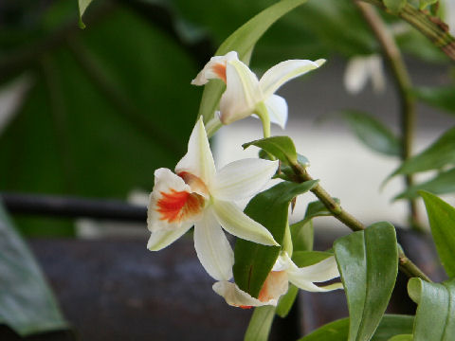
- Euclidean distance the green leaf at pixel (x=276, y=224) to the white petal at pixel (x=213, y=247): 27 millimetres
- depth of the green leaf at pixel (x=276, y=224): 379 millimetres
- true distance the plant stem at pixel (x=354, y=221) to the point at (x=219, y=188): 60 millimetres
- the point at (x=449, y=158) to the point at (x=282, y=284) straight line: 153 millimetres
